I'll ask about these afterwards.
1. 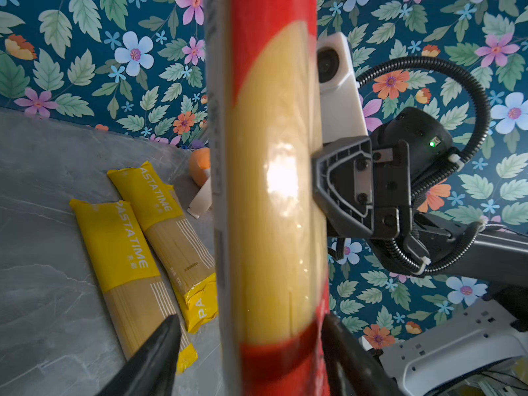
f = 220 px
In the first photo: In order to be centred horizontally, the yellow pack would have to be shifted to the right.
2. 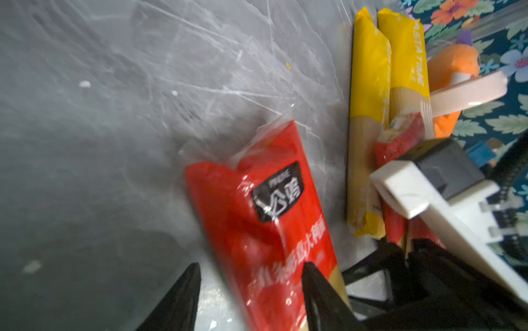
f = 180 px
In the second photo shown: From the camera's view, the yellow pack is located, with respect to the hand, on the right.
